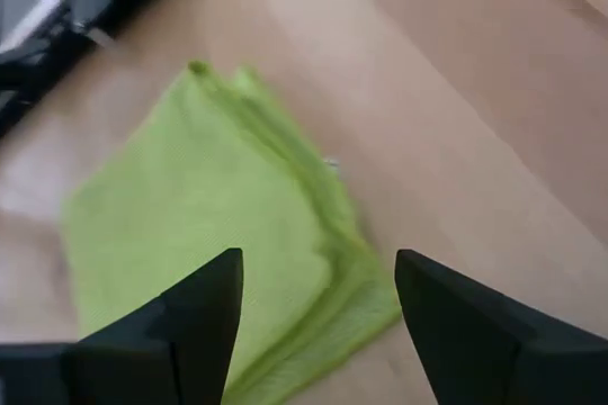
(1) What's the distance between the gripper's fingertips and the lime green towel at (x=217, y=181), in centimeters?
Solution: 9.9cm
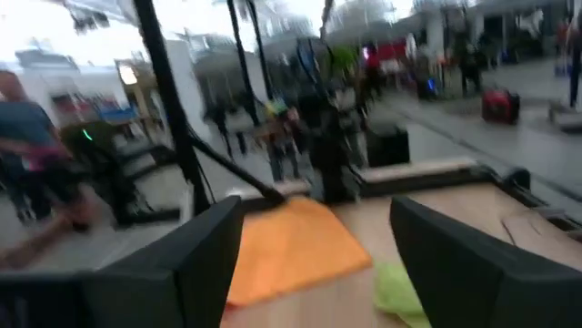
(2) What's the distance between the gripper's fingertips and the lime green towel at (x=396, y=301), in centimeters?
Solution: 32.8cm
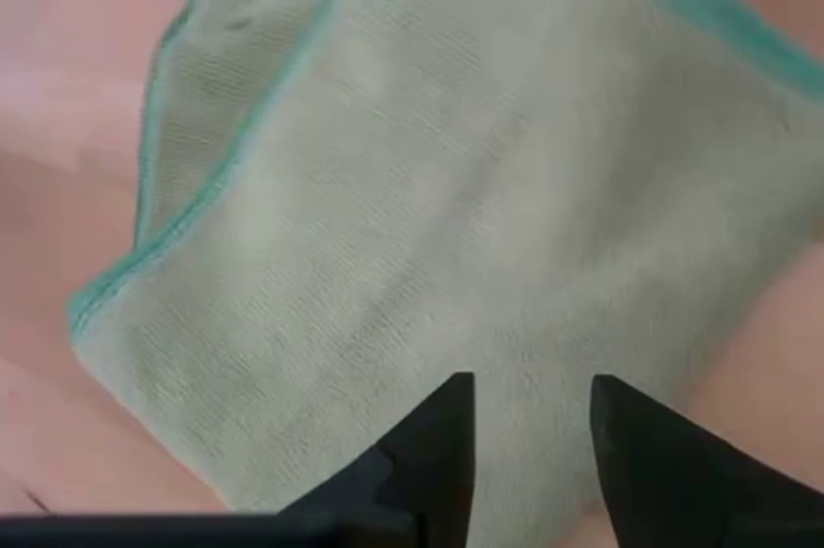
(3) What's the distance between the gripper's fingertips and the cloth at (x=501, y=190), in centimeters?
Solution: 8.6cm
